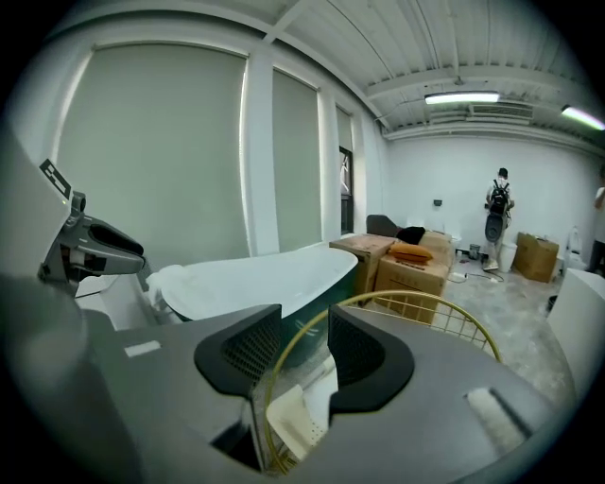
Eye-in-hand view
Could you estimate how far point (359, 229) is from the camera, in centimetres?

~230.8 centimetres

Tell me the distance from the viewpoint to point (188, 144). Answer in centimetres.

~74.3 centimetres

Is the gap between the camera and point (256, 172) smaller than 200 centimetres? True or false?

True

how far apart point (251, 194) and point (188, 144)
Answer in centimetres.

~61.0 centimetres

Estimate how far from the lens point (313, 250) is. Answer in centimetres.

~134.0 centimetres

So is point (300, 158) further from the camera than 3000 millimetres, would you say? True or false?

False

